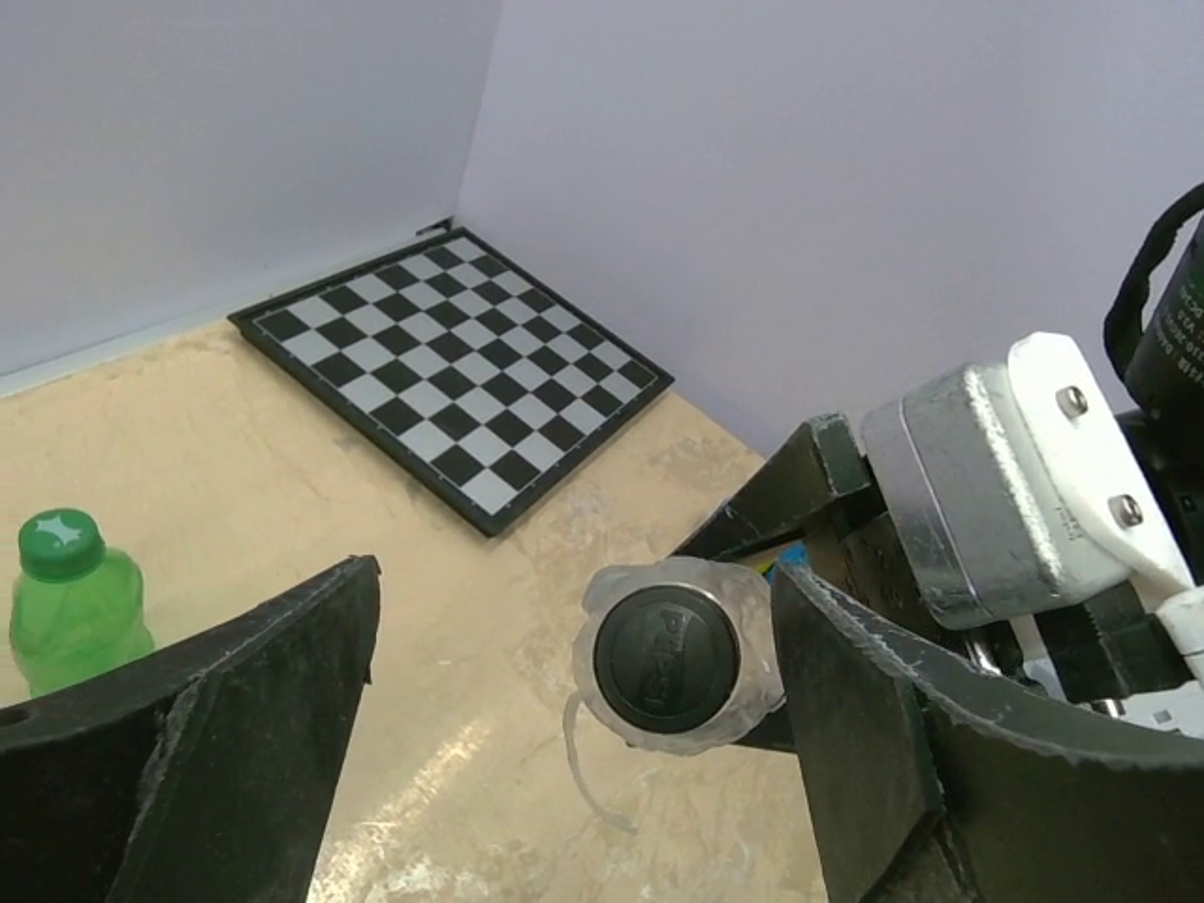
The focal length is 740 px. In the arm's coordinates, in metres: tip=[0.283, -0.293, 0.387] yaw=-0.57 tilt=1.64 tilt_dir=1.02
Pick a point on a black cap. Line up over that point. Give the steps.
Black cap: pixel (666, 649)
Where the gripper would land: below the image
Gap right in the image ≈ 0.021 m
Gap up in the image ≈ -0.010 m (as if seen from straight overhead; perspective puts the point's pixel above the landing spot)
Image right, in the arm's axes = (cos(yaw), sin(yaw)) = (cos(-0.57), sin(-0.57)) = (0.842, -0.540)
Image up, in the arm's axes = (-sin(yaw), cos(yaw)) = (0.540, 0.842)
Move = gap right × image right + gap up × image up = 0.021 × (0.842, -0.540) + (-0.010) × (0.540, 0.842) = (0.012, -0.020) m
Target = tip + move = (0.283, -0.293) + (0.012, -0.020) = (0.295, -0.313) m
Distance to move = √(0.012² + (-0.020)²) = 0.023 m
Lined up before the move (within 0.02 m)? 0.023 ≥ 0.02, so no
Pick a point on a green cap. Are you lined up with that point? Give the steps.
Green cap: pixel (61, 540)
Where the gripper would land: below the image
Gap right in the image ≈ -0.186 m
Gap up in the image ≈ 0.122 m
Image right, in the arm's axes = (cos(yaw), sin(yaw)) = (cos(-0.57), sin(-0.57)) = (0.842, -0.540)
Image up, in the arm's axes = (-sin(yaw), cos(yaw)) = (0.540, 0.842)
Move = gap right × image right + gap up × image up = -0.186 × (0.842, -0.540) + 0.122 × (0.540, 0.842) = (-0.091, 0.203) m
Target = tip + move = (0.283, -0.293) + (-0.091, 0.203) = (0.192, -0.090) m
Distance to move = √((-0.091)² + 0.203²) = 0.222 m
Lined up (within 0.02 m)? 0.222 ≥ 0.02, so no
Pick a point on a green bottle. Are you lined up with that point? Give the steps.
Green bottle: pixel (78, 629)
Where the gripper would land: below the image
Gap right in the image ≈ -0.180 m
Gap up in the image ≈ 0.108 m
Image right, in the arm's axes = (cos(yaw), sin(yaw)) = (cos(-0.57), sin(-0.57)) = (0.842, -0.540)
Image up, in the arm's axes = (-sin(yaw), cos(yaw)) = (0.540, 0.842)
Move = gap right × image right + gap up × image up = -0.180 × (0.842, -0.540) + 0.108 × (0.540, 0.842) = (-0.093, 0.188) m
Target = tip + move = (0.283, -0.293) + (-0.093, 0.188) = (0.190, -0.105) m
Distance to move = √((-0.093)² + 0.188²) = 0.210 m
Lined up (within 0.02 m)? 0.210 ≥ 0.02, so no
